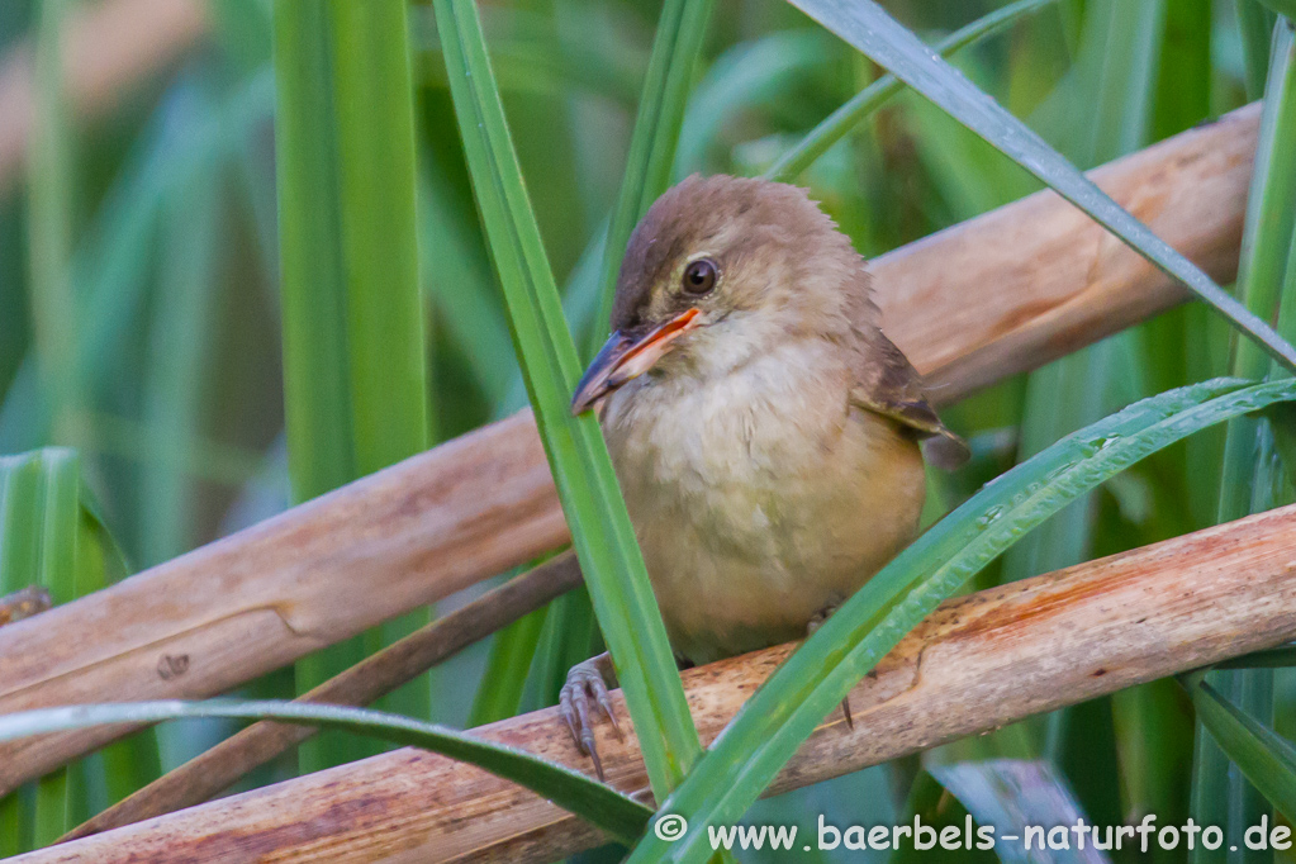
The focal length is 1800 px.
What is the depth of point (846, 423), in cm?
31.4
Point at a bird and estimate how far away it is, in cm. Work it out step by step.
Position in the image: (751, 423)
Edges: (741, 651), (768, 180)
Size in the image = sqrt((768 - 741)**2 + (651 - 180)**2) = 472 px
Actual size ~ 8.2 cm
Depth = focal length * actual size / size in the image = 1800 * 8.2 / 472 = 31.3 cm
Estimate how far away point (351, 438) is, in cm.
31.8
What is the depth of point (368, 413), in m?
0.32
